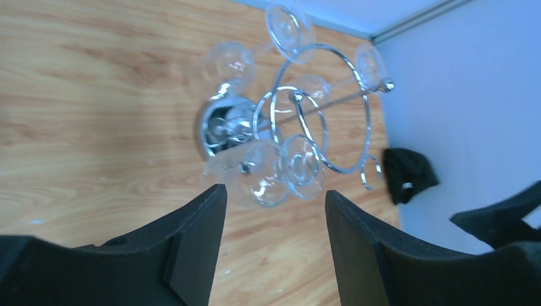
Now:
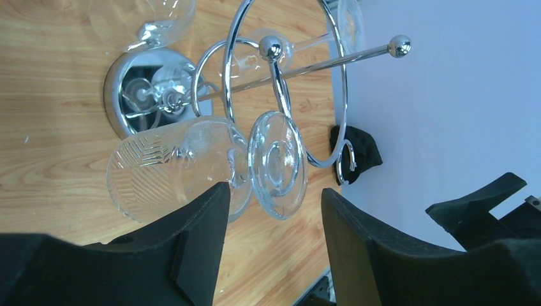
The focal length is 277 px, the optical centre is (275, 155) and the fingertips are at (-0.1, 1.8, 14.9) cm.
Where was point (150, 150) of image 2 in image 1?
[224, 166]
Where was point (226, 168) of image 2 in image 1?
[272, 173]
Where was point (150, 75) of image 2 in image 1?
[224, 115]
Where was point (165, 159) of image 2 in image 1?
[235, 171]
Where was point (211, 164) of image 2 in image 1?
[263, 171]
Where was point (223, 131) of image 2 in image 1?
[271, 149]
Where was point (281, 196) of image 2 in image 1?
[302, 186]
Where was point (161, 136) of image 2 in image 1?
[230, 155]
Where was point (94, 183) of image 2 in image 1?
[188, 193]
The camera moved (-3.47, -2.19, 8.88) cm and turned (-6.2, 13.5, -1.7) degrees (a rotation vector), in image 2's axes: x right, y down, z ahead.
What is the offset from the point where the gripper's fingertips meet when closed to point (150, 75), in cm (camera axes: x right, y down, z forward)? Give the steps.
Same point in image 1: (224, 115)
Lens distortion: small
Corrected for the turn = (224, 115) rotated by (6.2, -13.5, 1.7) degrees = (152, 77)
Disparity in x = 152 - 150 = 2 px, too small to triangulate
Estimated depth ~ 33.7 cm
Right of the camera ~ -15.3 cm
Down from the camera ~ -9.9 cm
Offset = (right, down, depth) - fingertips = (-15.3, -9.9, 33.7) - (-0.1, 1.8, 14.9) = (-15.2, -11.7, 18.8) cm
Would closing now pinch that exact spot? no
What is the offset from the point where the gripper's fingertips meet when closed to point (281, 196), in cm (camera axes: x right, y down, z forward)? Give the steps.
Same point in image 1: (302, 186)
Lens distortion: small
Corrected for the turn = (302, 186) rotated by (6.2, -13.5, 1.7) degrees = (236, 156)
Disparity in x = 236 - 281 = -45 px
Pixels from centre = 236 - 275 = -39 px
Depth = (focal length * move right - pixels from centre * move ahead) / disparity = (277 * (-3.47) - (-39) * 8.88) / (-45) = (-961.19 - (-346.32)) / (-45) = -614.87 / (-45) = 13.7 cm
Right of the camera = (x - centre x) * depth / focal length = (281 - 275) * 13.7 / 277 = 0.3 cm
Down from the camera = (y - centre y) * depth / focal length = (196 - 155) * 13.7 / 277 = 2.0 cm
Offset = (right, down, depth) - fingertips = (0.3, 2.0, 13.7) - (-0.1, 1.8, 14.9) = (0.4, 0.2, -1.2) cm
Would closing now pinch that exact spot? yes
